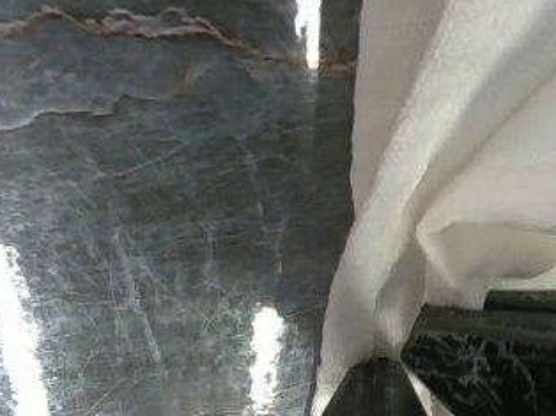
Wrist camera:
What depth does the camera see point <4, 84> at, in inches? 4 inches
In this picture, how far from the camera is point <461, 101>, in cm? 10 centimetres
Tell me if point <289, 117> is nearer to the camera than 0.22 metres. yes
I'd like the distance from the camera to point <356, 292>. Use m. 0.13 metres
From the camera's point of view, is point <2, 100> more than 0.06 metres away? yes
